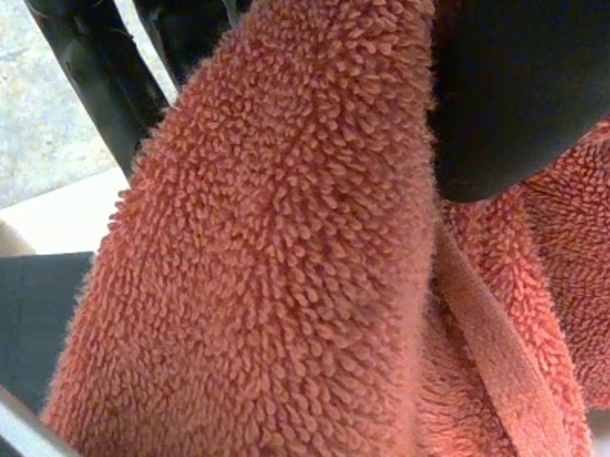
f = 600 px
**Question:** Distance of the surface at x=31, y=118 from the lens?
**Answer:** 62.4 cm

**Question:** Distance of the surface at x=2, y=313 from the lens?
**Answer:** 26.3 cm

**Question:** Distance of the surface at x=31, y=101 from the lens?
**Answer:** 61.9 cm

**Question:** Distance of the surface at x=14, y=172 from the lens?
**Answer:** 63.3 cm

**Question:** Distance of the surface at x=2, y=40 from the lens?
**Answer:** 59.1 cm

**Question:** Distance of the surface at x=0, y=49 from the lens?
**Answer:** 59.3 cm

